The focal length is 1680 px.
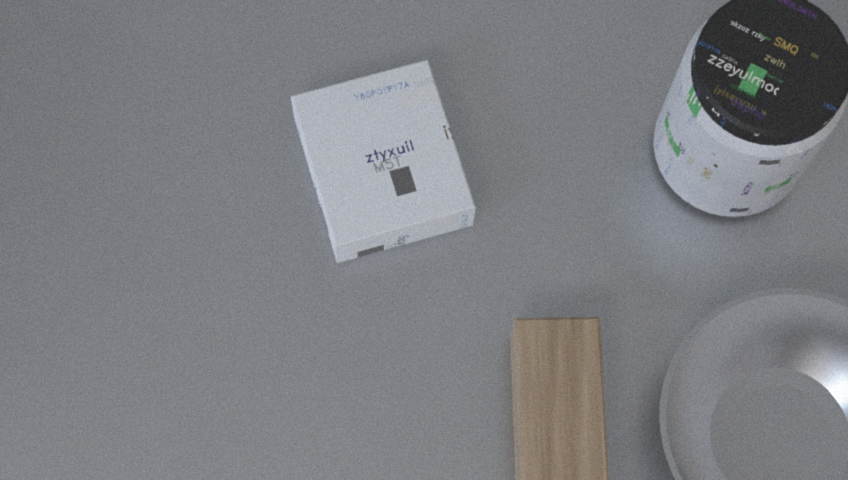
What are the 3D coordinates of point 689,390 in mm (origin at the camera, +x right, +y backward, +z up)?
(126, -797, -71)

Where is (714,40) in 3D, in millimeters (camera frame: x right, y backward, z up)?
(129, -749, 89)

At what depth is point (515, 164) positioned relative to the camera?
0.85 m

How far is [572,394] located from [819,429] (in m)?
0.13

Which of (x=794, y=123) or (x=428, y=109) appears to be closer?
(x=794, y=123)

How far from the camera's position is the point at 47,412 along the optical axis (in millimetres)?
806

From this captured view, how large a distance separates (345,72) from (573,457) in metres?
0.23

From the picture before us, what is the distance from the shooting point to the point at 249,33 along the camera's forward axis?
34.13 inches

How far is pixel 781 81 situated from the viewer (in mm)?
744

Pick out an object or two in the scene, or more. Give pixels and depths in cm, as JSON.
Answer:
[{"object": "box", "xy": [383, 161], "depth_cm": 81.6}]

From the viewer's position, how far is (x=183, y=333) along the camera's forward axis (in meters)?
0.82

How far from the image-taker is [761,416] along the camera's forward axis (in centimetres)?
80.8

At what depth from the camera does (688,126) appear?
77.3 cm

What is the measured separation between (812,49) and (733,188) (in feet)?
0.27

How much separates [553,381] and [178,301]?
0.19 meters

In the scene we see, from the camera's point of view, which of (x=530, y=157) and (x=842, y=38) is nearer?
(x=842, y=38)

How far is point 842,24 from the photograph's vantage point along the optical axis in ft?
2.87

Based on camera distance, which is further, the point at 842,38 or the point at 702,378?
the point at 702,378
